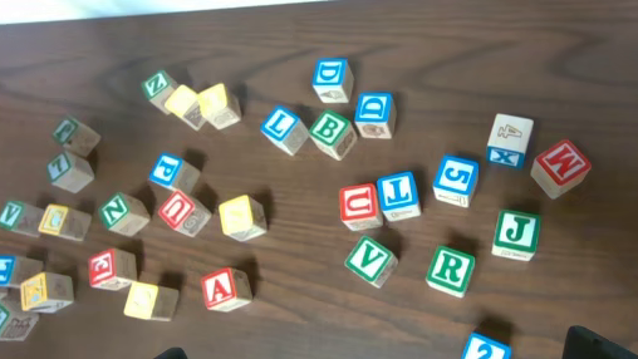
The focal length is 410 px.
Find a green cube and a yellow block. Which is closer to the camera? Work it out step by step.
Green cube: pixel (516, 225), depth ≈ 30.6 cm
Yellow block: pixel (50, 225), depth ≈ 42.0 cm
Compare the depths: 30.6 < 42.0
Closer to the camera: green cube
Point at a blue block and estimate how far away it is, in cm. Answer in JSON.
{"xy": [486, 353], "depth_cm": 28.6}
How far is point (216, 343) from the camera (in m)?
0.371
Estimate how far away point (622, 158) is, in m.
0.330
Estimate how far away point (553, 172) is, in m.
0.310
